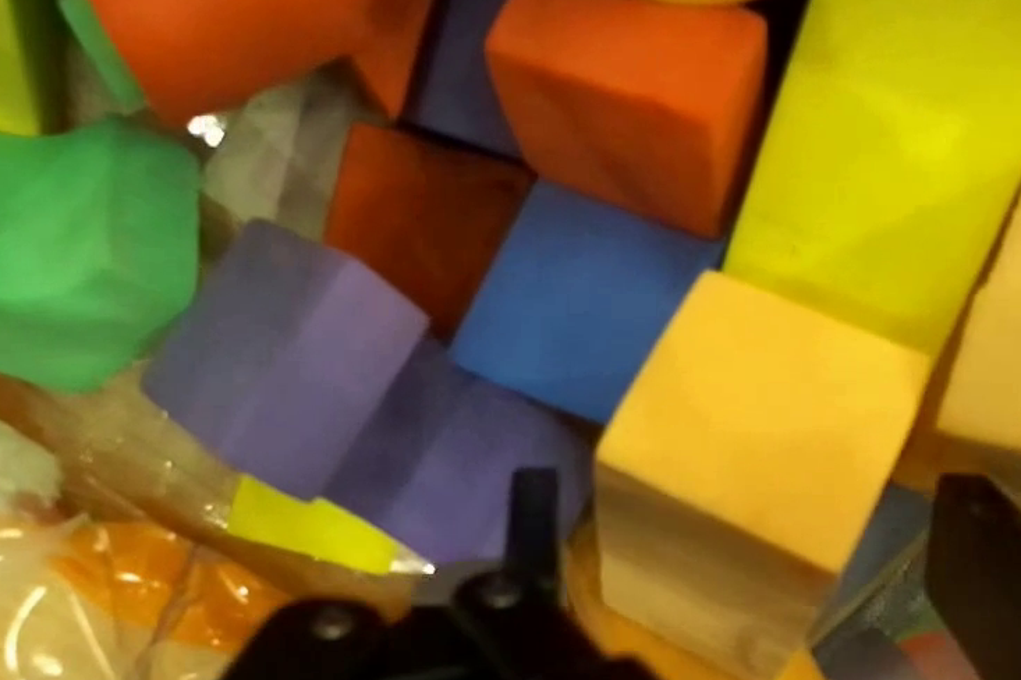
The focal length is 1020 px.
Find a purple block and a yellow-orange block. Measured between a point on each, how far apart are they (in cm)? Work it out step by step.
Purple block: pixel (284, 351), depth ≈ 16.0 cm
Yellow-orange block: pixel (750, 446), depth ≈ 13.6 cm
Offset across the image ≈ 7.0 cm
Depth offset = 16.0 - 13.6 = 2.4 cm
Distance = sqrt(offset across the image^2 + depth offset^2) = sqrt(7.0^2 + 2.4^2) = 7.4 cm
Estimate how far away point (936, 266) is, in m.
0.137
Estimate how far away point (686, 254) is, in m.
0.158
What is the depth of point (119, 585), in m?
0.232
